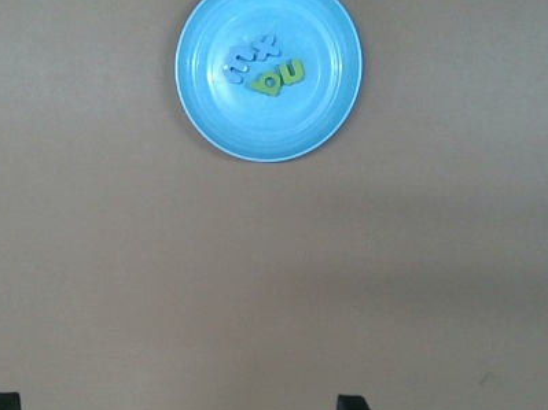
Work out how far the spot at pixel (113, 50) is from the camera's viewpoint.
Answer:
Close to 588 mm.
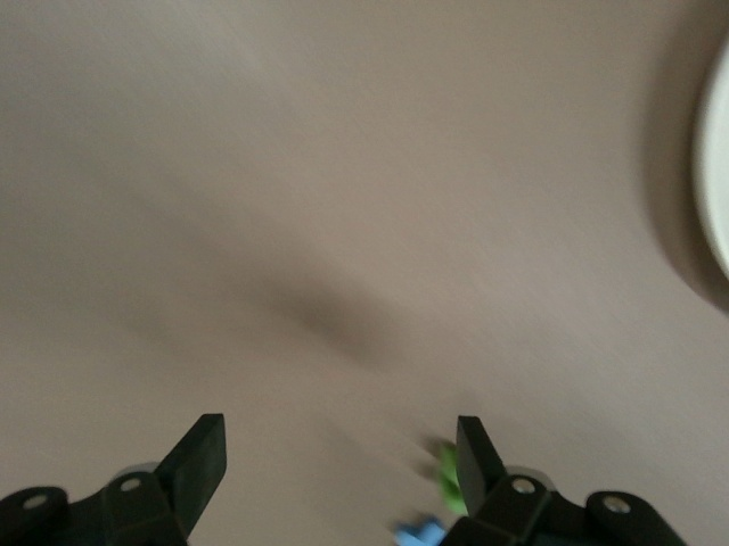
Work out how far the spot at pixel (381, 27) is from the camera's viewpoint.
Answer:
Close to 192 mm.
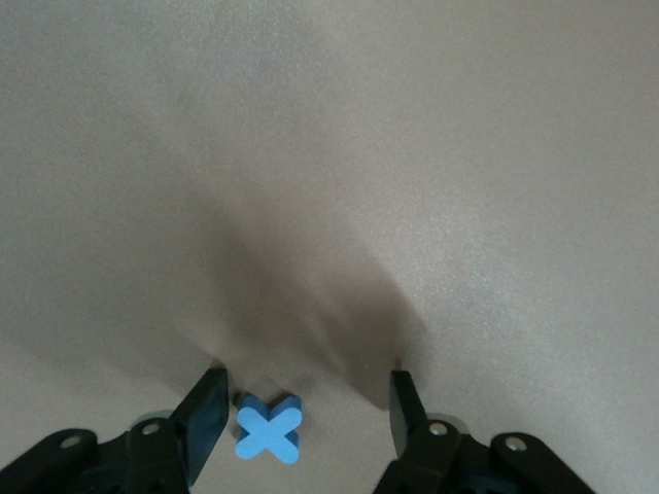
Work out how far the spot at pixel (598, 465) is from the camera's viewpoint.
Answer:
Close to 164 mm.
